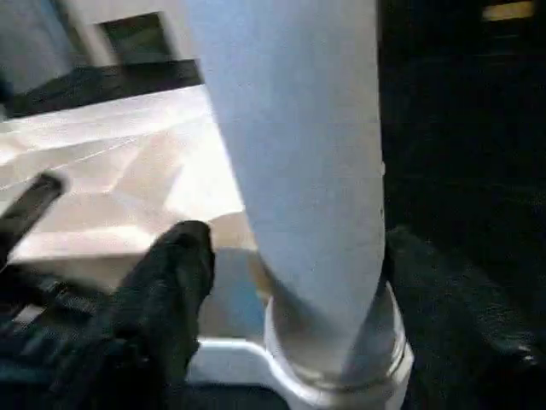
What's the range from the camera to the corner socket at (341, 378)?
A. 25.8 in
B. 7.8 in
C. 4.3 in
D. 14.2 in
C
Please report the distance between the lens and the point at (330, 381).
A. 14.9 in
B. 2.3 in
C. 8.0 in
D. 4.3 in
D
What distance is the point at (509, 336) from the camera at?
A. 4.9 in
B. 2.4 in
B
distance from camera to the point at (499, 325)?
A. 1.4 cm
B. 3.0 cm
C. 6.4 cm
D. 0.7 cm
C
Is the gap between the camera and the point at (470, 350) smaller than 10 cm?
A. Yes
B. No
A
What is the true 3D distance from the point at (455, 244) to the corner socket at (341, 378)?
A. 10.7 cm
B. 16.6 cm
B
